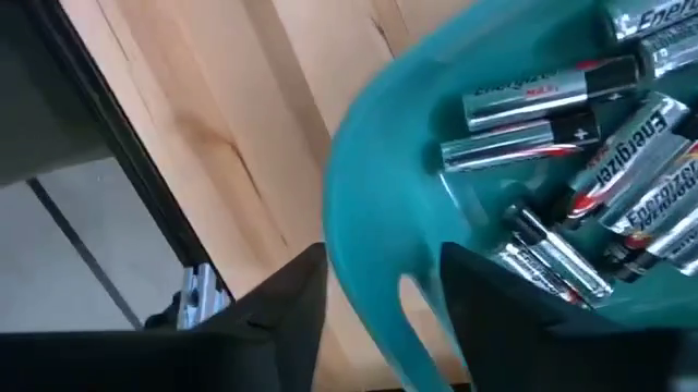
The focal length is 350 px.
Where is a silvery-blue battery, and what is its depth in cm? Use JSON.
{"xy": [648, 142], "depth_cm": 10.9}
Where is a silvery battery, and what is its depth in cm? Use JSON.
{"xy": [638, 16], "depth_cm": 9.9}
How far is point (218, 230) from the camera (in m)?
0.182
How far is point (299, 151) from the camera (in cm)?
15.3
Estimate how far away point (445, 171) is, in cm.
12.9
